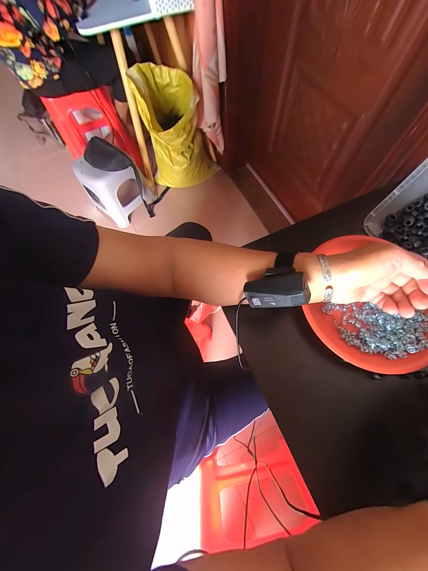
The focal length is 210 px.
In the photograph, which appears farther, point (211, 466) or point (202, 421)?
point (211, 466)

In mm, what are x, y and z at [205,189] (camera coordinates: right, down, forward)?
(-57, -664, 1411)

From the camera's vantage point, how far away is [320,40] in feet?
2.055

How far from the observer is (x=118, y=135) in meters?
1.242

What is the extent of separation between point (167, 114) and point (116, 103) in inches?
11.09

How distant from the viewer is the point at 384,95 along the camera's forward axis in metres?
0.556

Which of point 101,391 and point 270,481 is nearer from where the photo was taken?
point 101,391

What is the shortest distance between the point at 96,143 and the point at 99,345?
3.743ft

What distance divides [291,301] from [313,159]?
3.228 feet

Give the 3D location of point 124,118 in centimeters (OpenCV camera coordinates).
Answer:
(-54.3, -102.2, 125.4)

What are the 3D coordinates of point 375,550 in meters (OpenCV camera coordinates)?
(0.140, 0.227, 0.192)

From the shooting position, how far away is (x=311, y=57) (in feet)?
2.228

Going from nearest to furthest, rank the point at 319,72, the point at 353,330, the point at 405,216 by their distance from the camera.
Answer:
the point at 353,330
the point at 405,216
the point at 319,72

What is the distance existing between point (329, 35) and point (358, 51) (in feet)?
0.387

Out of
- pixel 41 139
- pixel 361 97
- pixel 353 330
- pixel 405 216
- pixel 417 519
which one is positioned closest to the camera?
pixel 417 519

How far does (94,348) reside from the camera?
0.679 ft

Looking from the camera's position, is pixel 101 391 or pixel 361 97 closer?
pixel 101 391

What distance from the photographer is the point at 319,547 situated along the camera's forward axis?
0.215 meters

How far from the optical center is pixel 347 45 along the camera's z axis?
57.5 centimetres

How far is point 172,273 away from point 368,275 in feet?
0.757

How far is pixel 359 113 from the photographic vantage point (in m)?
0.635

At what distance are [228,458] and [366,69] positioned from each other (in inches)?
55.17

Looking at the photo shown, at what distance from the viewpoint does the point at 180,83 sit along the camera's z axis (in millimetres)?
956
